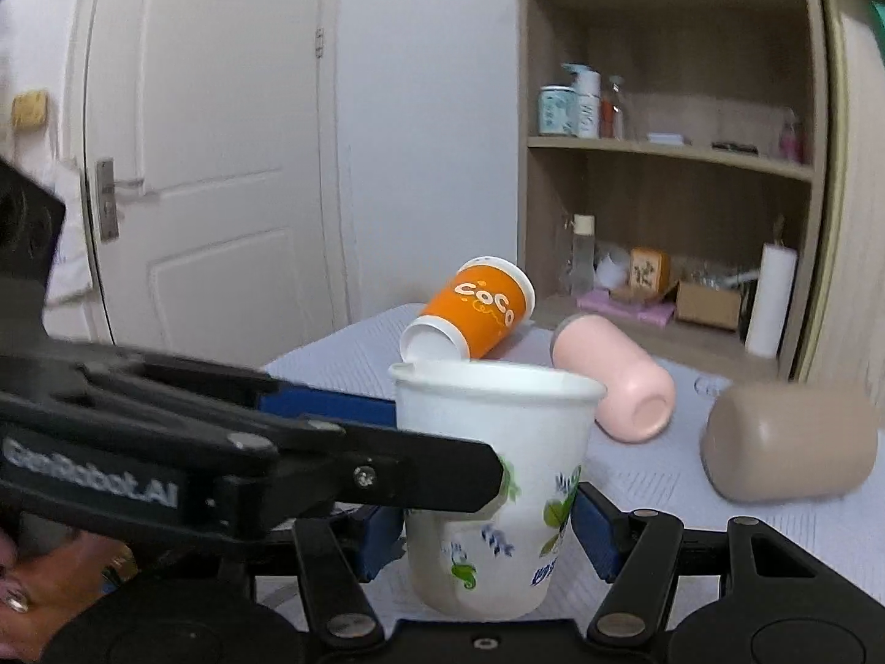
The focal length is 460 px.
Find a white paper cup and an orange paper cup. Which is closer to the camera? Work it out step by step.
White paper cup: pixel (485, 564), depth ≈ 11.5 cm
Orange paper cup: pixel (488, 296), depth ≈ 39.1 cm
Compare the depths: 11.5 < 39.1
Closer to the camera: white paper cup
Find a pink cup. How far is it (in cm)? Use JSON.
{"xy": [635, 409], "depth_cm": 28.0}
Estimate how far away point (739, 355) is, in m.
0.637
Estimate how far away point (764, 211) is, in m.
0.702
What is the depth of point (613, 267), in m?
0.850
